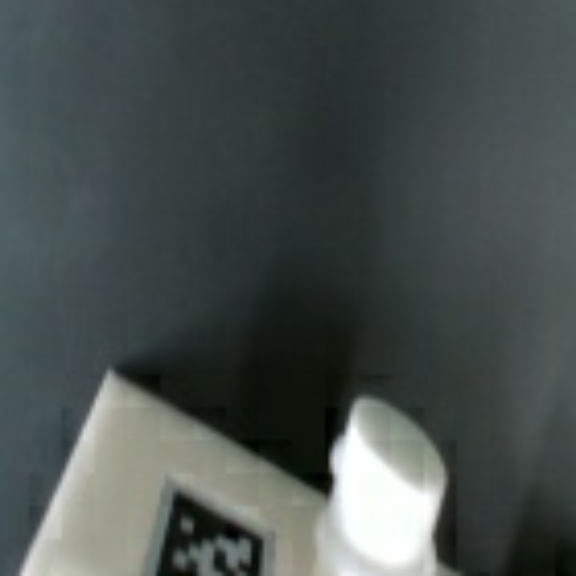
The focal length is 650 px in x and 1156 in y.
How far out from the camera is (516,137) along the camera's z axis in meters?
0.15

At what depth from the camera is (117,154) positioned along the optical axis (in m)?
0.15

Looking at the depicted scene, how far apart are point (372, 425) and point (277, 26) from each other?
0.176 ft

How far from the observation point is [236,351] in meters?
0.16

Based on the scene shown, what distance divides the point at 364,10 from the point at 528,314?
57mm

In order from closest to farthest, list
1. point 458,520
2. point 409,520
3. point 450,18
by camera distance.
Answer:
1. point 409,520
2. point 450,18
3. point 458,520

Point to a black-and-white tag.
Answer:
(220, 557)

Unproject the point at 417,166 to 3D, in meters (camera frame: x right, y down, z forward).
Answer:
(0.030, -0.016, 0.149)

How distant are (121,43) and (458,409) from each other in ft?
0.30

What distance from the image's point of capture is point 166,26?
144 mm

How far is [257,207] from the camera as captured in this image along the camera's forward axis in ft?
0.49

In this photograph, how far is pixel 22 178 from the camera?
15.0cm

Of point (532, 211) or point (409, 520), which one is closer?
point (409, 520)

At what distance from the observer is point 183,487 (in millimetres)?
141

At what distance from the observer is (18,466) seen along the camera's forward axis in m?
0.16

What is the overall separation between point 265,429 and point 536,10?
84mm

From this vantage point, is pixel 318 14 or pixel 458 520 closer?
pixel 318 14

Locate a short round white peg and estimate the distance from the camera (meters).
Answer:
[380, 508], 0.122 meters

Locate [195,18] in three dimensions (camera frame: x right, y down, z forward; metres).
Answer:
(-0.020, -0.033, 0.144)
